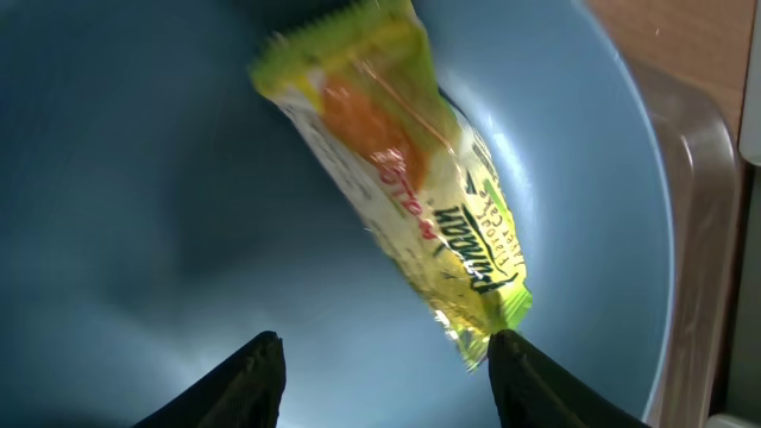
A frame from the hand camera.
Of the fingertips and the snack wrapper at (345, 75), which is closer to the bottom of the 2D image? the fingertips
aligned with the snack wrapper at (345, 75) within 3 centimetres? no
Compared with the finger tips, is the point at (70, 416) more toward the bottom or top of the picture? bottom
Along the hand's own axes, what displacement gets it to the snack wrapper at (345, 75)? left: 1.0 centimetres, up: 6.0 centimetres, forward: 4.4 centimetres
